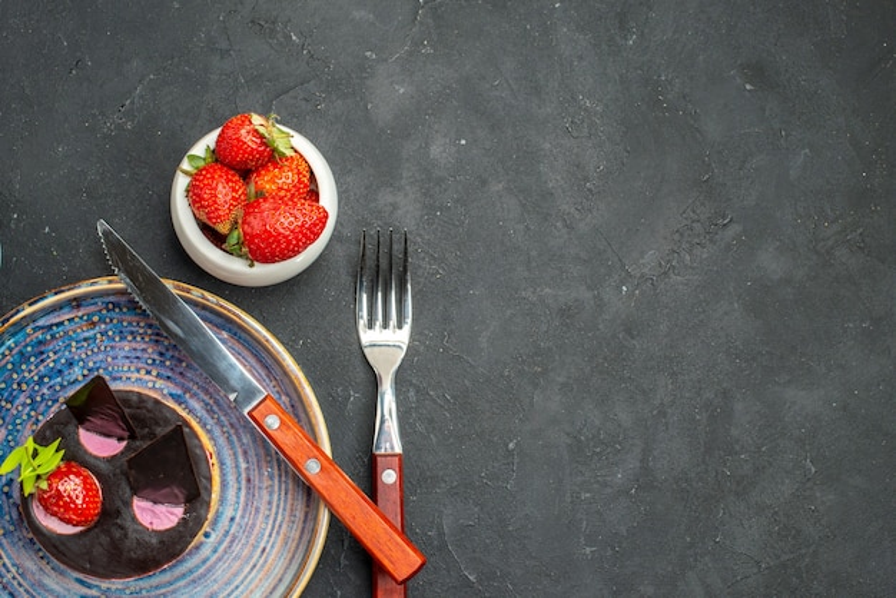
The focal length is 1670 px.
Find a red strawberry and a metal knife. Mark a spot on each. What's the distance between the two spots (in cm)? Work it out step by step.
Red strawberry: pixel (276, 229), depth ≈ 75.4 cm
Metal knife: pixel (265, 412), depth ≈ 77.6 cm
Gap in the image plane ≈ 8.5 cm
Depth gap = 77.6 − 75.4 = 2.2 cm
Distance = √(gap in the image plane² + depth gap²) = √(8.5² + 2.2²) = 8.8 cm
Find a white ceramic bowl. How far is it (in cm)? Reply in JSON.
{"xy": [241, 265], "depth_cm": 78.5}
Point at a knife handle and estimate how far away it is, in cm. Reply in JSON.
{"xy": [338, 491], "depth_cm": 77.4}
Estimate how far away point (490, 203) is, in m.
0.847
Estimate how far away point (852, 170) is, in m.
0.865
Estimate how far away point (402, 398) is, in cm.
83.5
